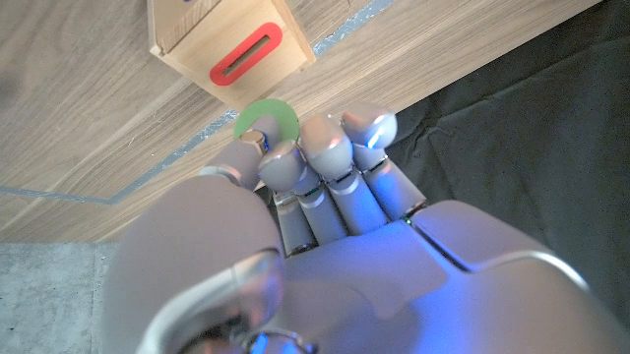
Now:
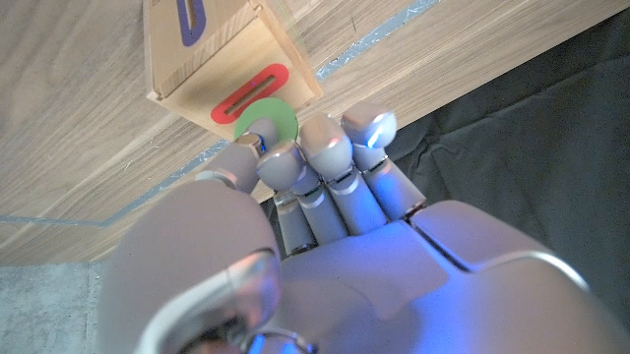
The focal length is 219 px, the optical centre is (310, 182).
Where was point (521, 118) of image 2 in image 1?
[517, 100]
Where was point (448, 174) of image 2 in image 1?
[444, 156]
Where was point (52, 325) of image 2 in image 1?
[61, 301]
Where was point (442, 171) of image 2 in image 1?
[439, 153]
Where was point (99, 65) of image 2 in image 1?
[105, 33]
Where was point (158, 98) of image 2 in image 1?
[161, 54]
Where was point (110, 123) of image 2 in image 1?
[115, 94]
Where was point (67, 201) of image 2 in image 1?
[75, 175]
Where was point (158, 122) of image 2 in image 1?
[161, 95]
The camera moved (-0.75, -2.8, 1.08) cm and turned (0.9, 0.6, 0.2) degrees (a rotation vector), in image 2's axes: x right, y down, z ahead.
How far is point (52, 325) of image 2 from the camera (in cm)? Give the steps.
Match in image 1: (61, 301)
Lens distortion: small, but non-square pixels can throw off triangulation
Estimated depth ≈ 45.2 cm
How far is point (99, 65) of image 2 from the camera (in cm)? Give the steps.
Match in image 1: (105, 33)
Lens distortion: small, but non-square pixels can throw off triangulation
Estimated depth ≈ 18.5 cm
